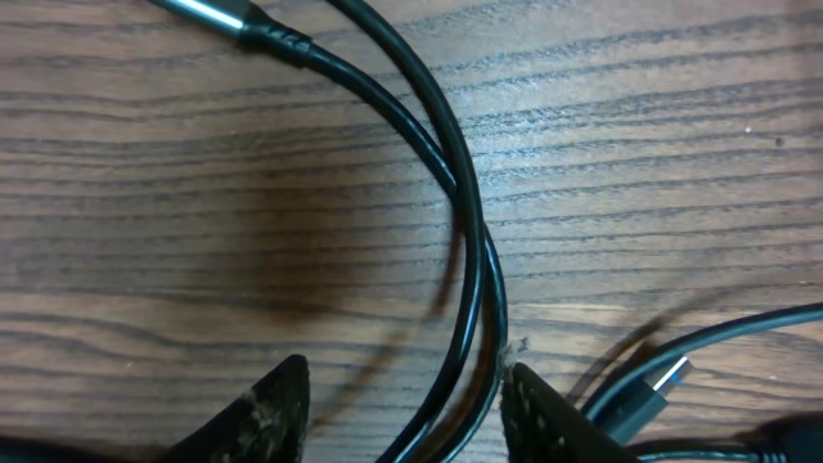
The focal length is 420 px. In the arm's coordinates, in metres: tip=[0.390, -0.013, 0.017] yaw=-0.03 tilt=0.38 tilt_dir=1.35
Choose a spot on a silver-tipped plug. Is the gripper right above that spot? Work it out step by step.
Silver-tipped plug: at (226, 18)
Where the gripper would land: (403, 342)
Gap right in the image ≈ -0.045 m
Gap up in the image ≈ 0.085 m
Image right, in the arm's axes = (cos(yaw), sin(yaw)) = (cos(-0.03), sin(-0.03)) = (1.000, -0.030)
Image up, in the arm's axes = (-sin(yaw), cos(yaw)) = (0.030, 1.000)
Move = gap right × image right + gap up × image up = -0.045 × (1.000, -0.030) + 0.085 × (0.030, 1.000) = (-0.042, 0.086) m
Target = tip + move = (0.390, -0.013) + (-0.042, 0.086) = (0.348, 0.073) m
Distance to move = √((-0.042)² + 0.086²) = 0.096 m
Lined up (within 0.02 m)? 0.096 ≥ 0.02, so no
